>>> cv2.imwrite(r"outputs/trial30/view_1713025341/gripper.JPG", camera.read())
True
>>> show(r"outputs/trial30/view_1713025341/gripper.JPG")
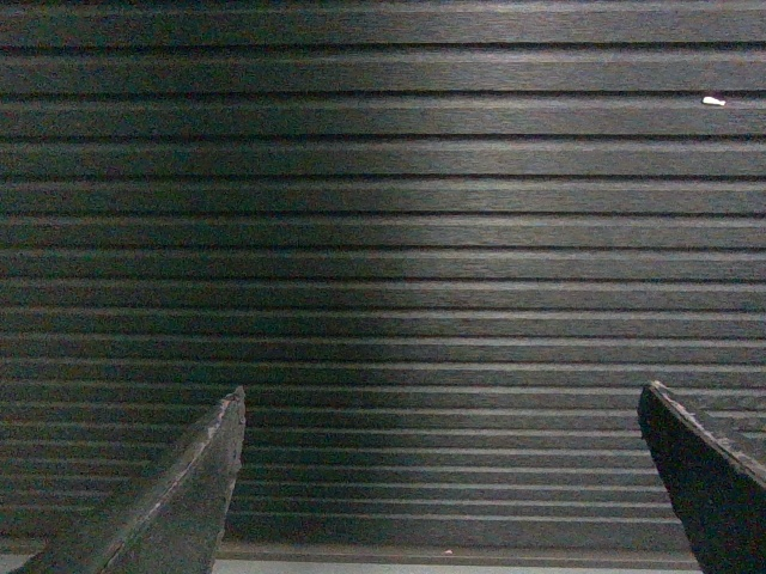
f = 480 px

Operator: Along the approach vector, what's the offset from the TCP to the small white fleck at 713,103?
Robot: Roughly 0.202 meters.
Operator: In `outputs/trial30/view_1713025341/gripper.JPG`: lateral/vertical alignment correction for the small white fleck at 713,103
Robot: Right by 0.160 meters, then up by 0.031 meters.
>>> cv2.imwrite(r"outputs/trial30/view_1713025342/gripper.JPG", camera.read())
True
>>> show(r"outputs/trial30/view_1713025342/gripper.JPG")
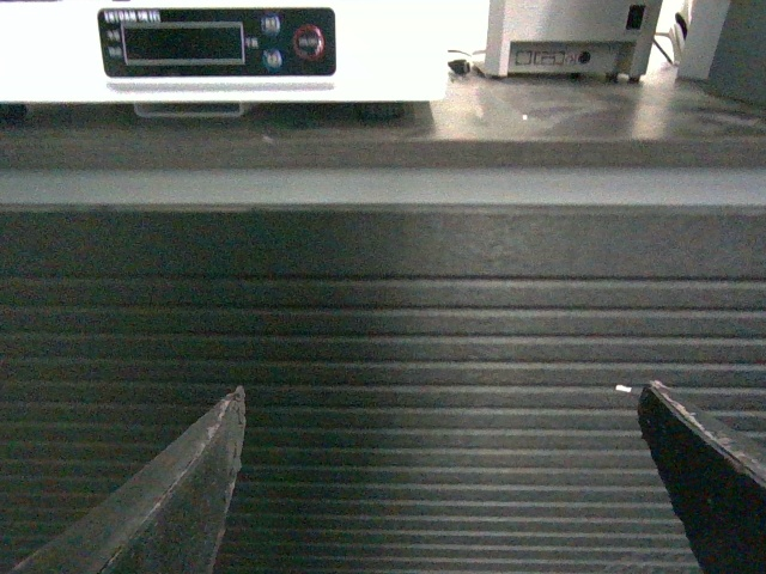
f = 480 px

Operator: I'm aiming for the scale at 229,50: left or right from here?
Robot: Left.
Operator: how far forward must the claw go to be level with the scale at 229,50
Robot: Roughly 0.251 meters.
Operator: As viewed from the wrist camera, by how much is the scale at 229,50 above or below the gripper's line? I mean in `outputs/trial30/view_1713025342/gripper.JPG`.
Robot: Up by 0.054 meters.
